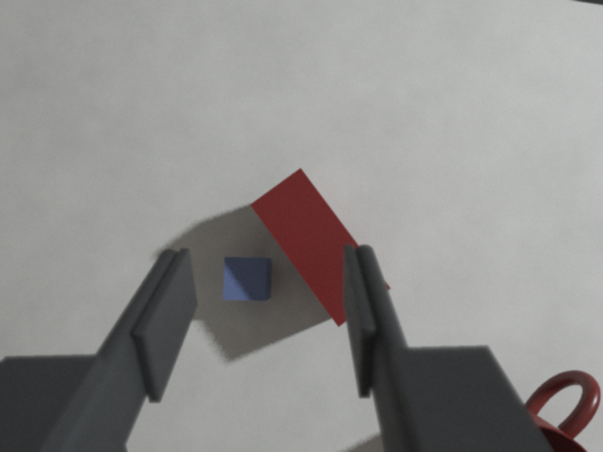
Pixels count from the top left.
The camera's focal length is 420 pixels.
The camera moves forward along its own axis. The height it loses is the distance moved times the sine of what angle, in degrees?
83 degrees.
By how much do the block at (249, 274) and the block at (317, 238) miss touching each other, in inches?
0.6 inches.
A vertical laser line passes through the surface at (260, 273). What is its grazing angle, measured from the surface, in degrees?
90 degrees.
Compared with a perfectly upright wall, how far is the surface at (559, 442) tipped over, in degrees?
2 degrees.
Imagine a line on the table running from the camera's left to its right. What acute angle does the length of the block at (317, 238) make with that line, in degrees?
54 degrees.
